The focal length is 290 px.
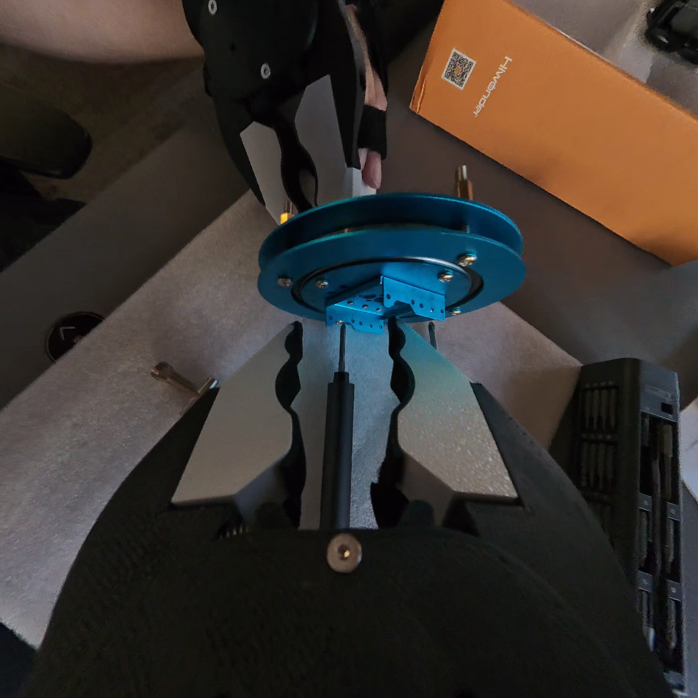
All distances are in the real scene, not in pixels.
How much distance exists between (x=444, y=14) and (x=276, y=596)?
0.313 meters

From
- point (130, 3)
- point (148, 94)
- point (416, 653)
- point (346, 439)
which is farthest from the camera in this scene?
point (148, 94)

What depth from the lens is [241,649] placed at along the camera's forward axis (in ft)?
0.132

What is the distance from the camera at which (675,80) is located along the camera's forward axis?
0.223 meters

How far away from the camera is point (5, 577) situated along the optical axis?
0.462 ft

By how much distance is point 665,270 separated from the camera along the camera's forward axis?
26.7cm

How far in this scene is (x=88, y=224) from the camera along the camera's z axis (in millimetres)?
192

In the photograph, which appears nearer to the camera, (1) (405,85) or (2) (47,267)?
(2) (47,267)

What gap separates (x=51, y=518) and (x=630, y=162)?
431 millimetres

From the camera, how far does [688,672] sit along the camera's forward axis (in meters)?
0.184

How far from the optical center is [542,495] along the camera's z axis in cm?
6.3

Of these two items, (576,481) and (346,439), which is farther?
(576,481)

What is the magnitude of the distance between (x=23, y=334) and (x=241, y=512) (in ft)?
0.665

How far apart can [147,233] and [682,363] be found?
42.6cm

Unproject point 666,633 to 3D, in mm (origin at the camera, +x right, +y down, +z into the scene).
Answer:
(162, 145, 150)

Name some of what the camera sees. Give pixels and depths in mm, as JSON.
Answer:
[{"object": "orange box", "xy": [559, 128], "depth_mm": 221}, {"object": "black screwdriver", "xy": [337, 445], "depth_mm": 165}]

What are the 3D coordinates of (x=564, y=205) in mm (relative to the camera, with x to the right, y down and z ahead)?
(196, -131, 267)

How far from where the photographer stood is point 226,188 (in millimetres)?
214
